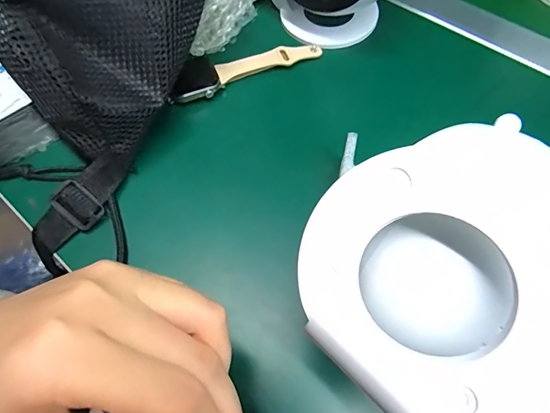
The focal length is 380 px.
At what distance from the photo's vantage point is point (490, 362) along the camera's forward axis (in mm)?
108

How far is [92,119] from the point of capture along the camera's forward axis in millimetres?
230

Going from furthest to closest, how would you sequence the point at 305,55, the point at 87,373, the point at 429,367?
the point at 305,55
the point at 429,367
the point at 87,373

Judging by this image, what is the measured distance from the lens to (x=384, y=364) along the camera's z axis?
0.412 feet

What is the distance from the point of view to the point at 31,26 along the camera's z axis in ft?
0.670

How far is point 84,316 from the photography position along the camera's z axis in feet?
0.352

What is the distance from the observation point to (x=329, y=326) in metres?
0.134

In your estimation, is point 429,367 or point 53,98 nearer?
point 429,367

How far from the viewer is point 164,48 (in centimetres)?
24.4

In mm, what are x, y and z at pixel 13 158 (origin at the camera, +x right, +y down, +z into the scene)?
(-190, -35, 273)

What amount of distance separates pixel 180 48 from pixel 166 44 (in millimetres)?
13

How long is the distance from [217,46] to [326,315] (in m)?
0.228

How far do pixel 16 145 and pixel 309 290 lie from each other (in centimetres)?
24.9

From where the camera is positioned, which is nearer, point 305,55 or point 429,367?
point 429,367

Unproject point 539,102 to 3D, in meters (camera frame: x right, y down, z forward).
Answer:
(0.226, -0.089, 0.322)

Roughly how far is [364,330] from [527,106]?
0.303 meters

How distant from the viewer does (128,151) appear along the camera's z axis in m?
0.253

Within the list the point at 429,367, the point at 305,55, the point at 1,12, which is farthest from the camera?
the point at 305,55

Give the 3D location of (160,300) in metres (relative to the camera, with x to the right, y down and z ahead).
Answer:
(-0.039, 0.032, 0.128)

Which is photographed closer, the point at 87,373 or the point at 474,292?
the point at 87,373

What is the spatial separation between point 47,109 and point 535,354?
10.13 inches

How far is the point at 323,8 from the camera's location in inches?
11.43

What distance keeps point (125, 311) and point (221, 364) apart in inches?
1.36
